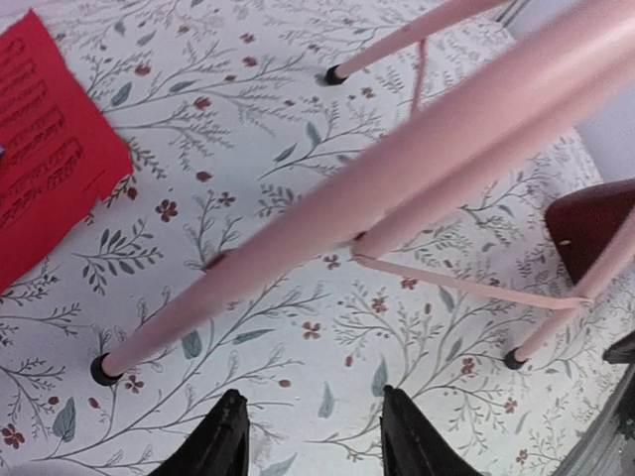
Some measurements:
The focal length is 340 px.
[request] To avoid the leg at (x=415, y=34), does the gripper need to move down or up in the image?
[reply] Down.
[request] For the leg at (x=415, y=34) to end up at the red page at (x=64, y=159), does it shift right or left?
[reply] Left.
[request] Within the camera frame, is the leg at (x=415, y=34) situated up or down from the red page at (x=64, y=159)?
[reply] Up.
